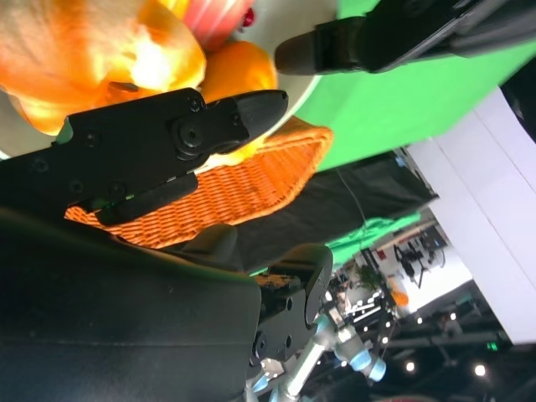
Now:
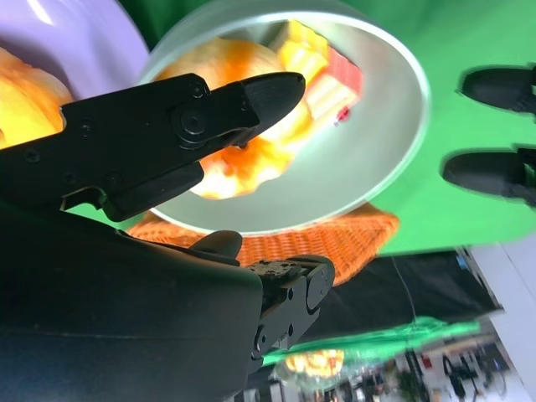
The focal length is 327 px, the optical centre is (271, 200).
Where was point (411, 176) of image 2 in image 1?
[340, 84]
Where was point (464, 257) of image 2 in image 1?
[402, 157]
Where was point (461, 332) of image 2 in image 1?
[406, 223]
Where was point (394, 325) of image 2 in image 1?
[348, 231]
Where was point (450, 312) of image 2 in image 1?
[395, 209]
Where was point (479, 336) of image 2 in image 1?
[421, 223]
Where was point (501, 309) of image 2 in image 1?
[437, 197]
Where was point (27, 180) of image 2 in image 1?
on the gripper
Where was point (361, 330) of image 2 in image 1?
[318, 243]
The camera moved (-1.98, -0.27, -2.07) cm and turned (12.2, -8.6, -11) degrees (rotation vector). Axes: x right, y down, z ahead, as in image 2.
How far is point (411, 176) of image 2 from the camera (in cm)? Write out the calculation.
Same point in image 1: (340, 84)
Lens distortion: small
Without the rotation = (340, 84) rotated by (-12.2, 8.6, 11) degrees = (403, 174)
Shift in x = 403 - 411 = -8 px, too small to triangulate
Estimated depth ~ 45.0 cm
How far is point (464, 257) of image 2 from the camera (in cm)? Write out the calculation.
Same point in image 1: (402, 157)
Lens distortion: small
Without the rotation = (402, 157) rotated by (-12.2, 8.6, 11) degrees = (463, 259)
Shift in y = 259 - 257 = 2 px, too small to triangulate
Estimated depth ~ 109.7 cm
